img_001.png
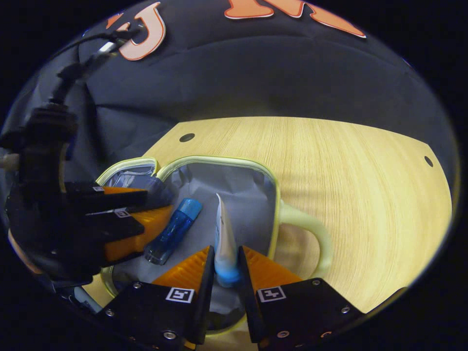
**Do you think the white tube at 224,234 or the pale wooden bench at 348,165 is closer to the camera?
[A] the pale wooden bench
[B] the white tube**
B

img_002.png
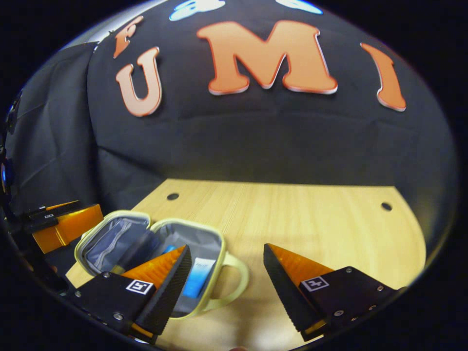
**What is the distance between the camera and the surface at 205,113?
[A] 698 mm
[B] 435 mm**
B

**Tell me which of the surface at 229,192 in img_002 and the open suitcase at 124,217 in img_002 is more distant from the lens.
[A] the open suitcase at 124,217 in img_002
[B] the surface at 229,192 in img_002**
B

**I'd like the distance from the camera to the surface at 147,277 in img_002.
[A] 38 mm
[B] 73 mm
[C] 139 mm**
B

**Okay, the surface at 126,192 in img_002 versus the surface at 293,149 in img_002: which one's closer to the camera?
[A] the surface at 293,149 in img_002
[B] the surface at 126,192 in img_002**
A

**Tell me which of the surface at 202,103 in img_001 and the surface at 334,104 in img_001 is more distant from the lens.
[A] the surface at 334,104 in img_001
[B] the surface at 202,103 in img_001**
B

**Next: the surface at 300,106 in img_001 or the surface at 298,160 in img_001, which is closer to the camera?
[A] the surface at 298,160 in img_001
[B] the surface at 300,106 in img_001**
A

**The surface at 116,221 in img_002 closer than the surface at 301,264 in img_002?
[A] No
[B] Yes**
A

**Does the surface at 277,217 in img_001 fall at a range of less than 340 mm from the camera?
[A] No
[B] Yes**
B

